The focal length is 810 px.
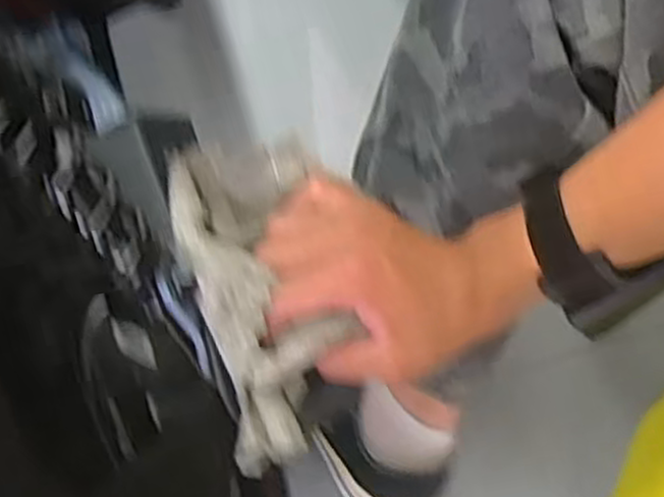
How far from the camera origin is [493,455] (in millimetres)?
681

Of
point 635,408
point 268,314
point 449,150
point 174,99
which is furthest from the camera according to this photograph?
point 174,99

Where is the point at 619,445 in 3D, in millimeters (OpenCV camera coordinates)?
(240, 164, 651)

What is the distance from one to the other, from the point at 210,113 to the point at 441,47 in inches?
53.97

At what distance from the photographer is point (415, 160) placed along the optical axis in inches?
21.64

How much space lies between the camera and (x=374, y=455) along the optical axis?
574 mm

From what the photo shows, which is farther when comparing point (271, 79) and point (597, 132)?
point (271, 79)

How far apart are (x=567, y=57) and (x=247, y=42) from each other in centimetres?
143.1

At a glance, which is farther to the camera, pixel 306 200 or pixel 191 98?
pixel 191 98

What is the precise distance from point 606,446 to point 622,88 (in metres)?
0.350

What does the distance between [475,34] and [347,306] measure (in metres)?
0.186

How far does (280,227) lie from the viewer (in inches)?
16.87

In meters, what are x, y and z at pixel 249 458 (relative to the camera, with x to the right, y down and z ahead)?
(-0.041, 0.103, 0.392)

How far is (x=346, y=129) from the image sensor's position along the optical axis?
1.963 metres

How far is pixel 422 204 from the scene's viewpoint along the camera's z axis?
21.62 inches

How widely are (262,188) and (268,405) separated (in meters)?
0.119

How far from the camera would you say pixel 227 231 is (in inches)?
17.64

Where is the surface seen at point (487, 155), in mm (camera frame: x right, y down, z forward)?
(91, -54, 474)

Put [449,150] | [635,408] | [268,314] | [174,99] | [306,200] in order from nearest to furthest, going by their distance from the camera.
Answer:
[268,314], [306,200], [449,150], [635,408], [174,99]

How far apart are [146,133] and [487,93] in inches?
7.75

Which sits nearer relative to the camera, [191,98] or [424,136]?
[424,136]

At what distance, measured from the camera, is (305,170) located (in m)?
0.446

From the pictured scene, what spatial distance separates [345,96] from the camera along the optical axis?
1.919 m
